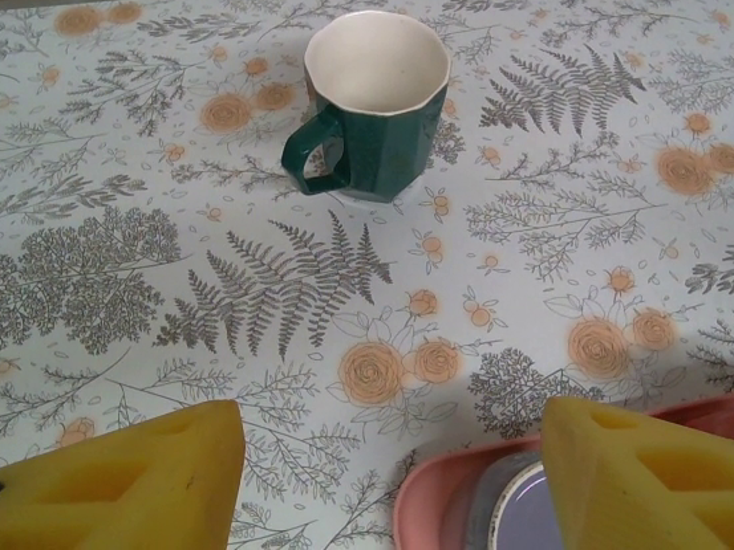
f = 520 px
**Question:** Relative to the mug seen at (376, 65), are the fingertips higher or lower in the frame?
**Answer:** lower

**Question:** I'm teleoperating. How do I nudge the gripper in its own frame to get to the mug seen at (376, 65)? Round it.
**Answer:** left: 1 centimetre, up: 2 centimetres, forward: 28 centimetres

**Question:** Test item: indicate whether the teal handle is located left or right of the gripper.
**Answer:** left

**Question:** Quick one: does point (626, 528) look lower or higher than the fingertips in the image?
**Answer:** lower

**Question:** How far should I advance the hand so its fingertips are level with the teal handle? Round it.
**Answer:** 21 centimetres

